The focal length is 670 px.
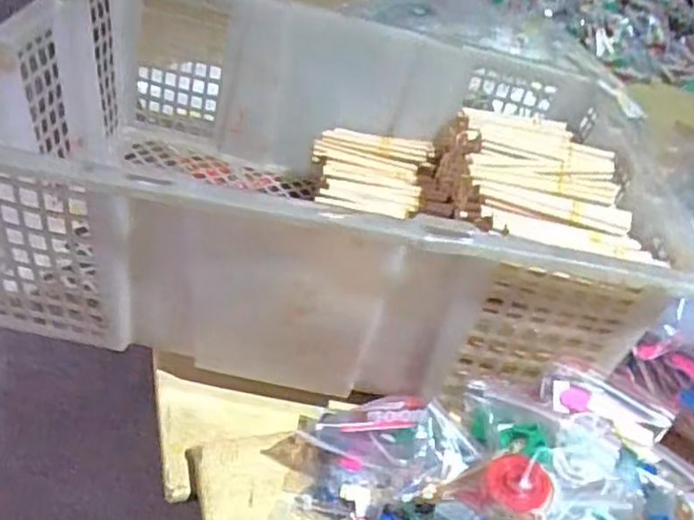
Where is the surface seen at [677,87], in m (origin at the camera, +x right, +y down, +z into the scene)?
(0.564, -0.294, 1.196)

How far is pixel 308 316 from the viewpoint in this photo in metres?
0.43

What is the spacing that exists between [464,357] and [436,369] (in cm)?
2.1

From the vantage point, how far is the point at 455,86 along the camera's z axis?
2.305ft

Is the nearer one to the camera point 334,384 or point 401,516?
point 401,516

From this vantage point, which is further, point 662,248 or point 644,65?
point 644,65

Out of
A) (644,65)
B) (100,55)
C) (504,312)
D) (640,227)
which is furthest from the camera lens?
(644,65)

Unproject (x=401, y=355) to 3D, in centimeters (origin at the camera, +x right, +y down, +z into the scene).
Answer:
(3.7, 6.4, 45.1)

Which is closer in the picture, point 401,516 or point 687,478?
point 401,516

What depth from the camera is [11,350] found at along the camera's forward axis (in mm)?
1313

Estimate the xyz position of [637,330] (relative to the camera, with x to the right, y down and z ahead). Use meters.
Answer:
(0.175, 0.043, 0.416)

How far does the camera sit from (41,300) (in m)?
0.44

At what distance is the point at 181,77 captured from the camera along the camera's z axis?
661 mm

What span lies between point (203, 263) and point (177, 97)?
0.33 metres

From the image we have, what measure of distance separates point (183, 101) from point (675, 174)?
540 mm

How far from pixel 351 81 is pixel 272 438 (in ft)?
1.45

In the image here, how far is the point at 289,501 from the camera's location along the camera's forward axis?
0.41m

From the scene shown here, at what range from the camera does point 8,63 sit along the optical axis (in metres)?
0.45

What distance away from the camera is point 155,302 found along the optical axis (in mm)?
439

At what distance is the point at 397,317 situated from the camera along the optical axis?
0.43m

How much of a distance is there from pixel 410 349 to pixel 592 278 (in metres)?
0.12

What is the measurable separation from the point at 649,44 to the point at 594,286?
98.5cm

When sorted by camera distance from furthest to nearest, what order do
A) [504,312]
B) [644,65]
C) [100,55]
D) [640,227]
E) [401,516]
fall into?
[644,65] → [100,55] → [640,227] → [504,312] → [401,516]
